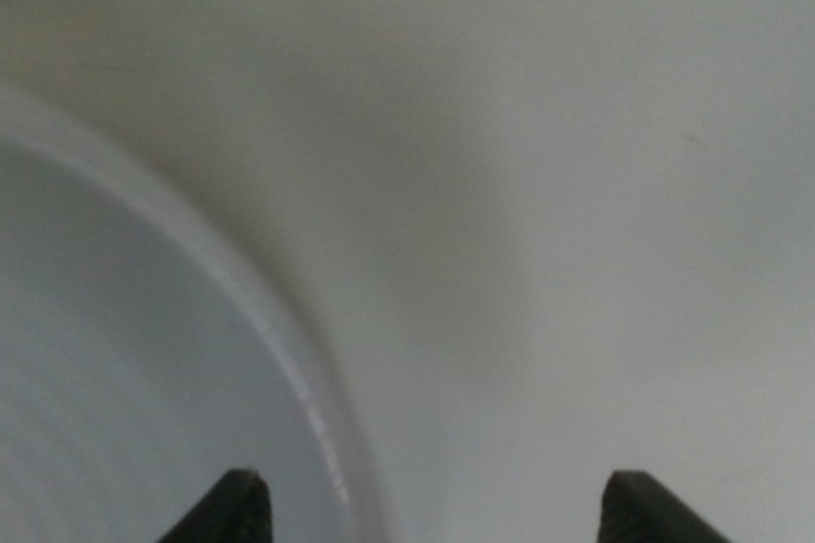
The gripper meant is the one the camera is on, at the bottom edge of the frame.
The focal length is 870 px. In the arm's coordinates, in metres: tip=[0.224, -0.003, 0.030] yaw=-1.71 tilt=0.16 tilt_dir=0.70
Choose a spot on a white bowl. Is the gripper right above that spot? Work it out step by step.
White bowl: at (43, 359)
Spot straight below the gripper: (431, 521)
Gap right in the image ≈ -0.058 m
Gap up in the image ≈ 0.022 m
Image right, in the arm's axes = (cos(yaw), sin(yaw)) = (cos(-1.71), sin(-1.71)) = (-0.139, -0.990)
Image up, in the arm's axes = (-sin(yaw), cos(yaw)) = (0.990, -0.139)
Move = gap right × image right + gap up × image up = -0.058 × (-0.139, -0.990) + 0.022 × (0.990, -0.139) = (0.030, 0.054) m
Goal = tip + move = (0.224, -0.003) + (0.030, 0.054) = (0.254, 0.051) m
Length of the move = √(0.030² + 0.054²) = 0.062 m
Lined up (within 0.02 m)? 0.062 ≥ 0.02, so no
